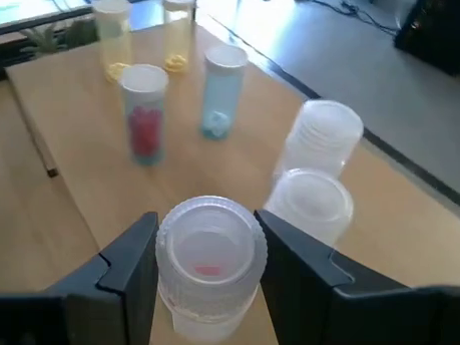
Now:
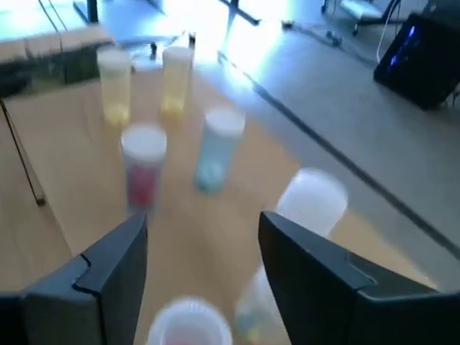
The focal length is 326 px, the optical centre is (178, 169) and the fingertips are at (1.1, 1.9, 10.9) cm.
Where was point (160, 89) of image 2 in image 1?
[163, 46]
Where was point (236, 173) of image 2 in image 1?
[242, 120]
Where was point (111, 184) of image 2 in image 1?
[115, 139]
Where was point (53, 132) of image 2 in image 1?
[55, 91]
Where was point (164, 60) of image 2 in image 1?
[166, 9]
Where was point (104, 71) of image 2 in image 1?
[102, 20]
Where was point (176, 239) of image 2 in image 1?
[183, 184]
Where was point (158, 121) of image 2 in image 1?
[160, 66]
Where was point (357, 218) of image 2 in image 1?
[371, 154]
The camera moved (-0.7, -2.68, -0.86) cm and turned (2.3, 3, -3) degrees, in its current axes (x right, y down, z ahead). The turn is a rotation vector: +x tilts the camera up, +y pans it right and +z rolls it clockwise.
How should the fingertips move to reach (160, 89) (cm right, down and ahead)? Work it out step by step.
Same point in image 1: (163, 46)
Lens distortion: small
Corrected for the turn = (163, 46) rotated by (-2.3, -3, 3) degrees = (152, 59)
Parallax in y = 59 - 89 = -30 px
Pixels from centre = 59 - 169 = -110 px
Depth = (focal length * move down - pixels from centre * move ahead) / parallax = (326 * (-2.68) - (-110) * (-0.86)) / (-30) = (-873.68 - 94.6) / (-30) = -968.28 / (-30) = 32.3 cm
Right of the camera = (x - centre x) * depth / focal length = (160 - 178) * 32.3 / 326 = -1.8 cm
Down from the camera = (y - centre y) * depth / focal length = (89 - 169) * 32.3 / 326 = -7.9 cm
From the fingertips = (right, down, depth) - fingertips = (-1.8, -7.9, 32.3) - (1.1, 1.9, 10.9) = (-2.9, -9.8, 21.4) cm
Between the fingers? no
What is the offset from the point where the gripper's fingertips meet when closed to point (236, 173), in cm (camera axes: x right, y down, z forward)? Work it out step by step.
Same point in image 1: (242, 120)
Lens distortion: small
Corrected for the turn = (242, 120) rotated by (-2.3, -3, 3) degrees = (226, 137)
Parallax in y = 137 - 173 = -36 px
Pixels from centre = 137 - 169 = -32 px
Depth = (focal length * move down - pixels from centre * move ahead) / parallax = (326 * (-2.68) - (-32) * (-0.86)) / (-36) = (-873.68 - 27.52) / (-36) = -901.2 / (-36) = 25.0 cm
Right of the camera = (x - centre x) * depth / focal length = (236 - 178) * 25.0 / 326 = 4.4 cm
Down from the camera = (y - centre y) * depth / focal length = (173 - 169) * 25.0 / 326 = 0.3 cm
From the fingertips = (right, down, depth) - fingertips = (4.4, 0.3, 25.0) - (1.1, 1.9, 10.9) = (3.3, -1.6, 14.1) cm
Between the fingers? no
